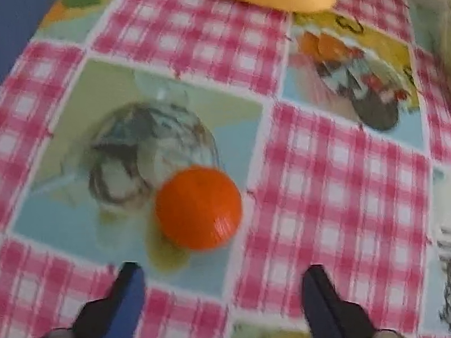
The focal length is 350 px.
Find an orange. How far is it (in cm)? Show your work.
Pixel: (199, 204)
Edges: (155, 208), (241, 208)
Apparent size = 241 − 155 = 86 px
Real size ≈ 3.9 cm
Distance = focal length × real size / apparent size = 350 × 3.9 / 86 = 15.9 cm
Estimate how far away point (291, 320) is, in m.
0.172
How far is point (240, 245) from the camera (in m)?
0.181
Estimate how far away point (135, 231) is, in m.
0.174
